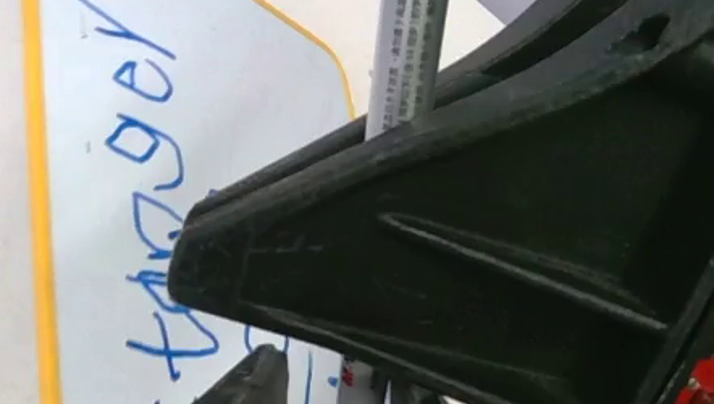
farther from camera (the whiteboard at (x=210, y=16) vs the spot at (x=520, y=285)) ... whiteboard at (x=210, y=16)
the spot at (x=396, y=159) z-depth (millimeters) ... 107
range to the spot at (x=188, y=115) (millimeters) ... 397
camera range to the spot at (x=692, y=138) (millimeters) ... 107
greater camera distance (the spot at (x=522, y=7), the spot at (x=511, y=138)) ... spot at (x=522, y=7)
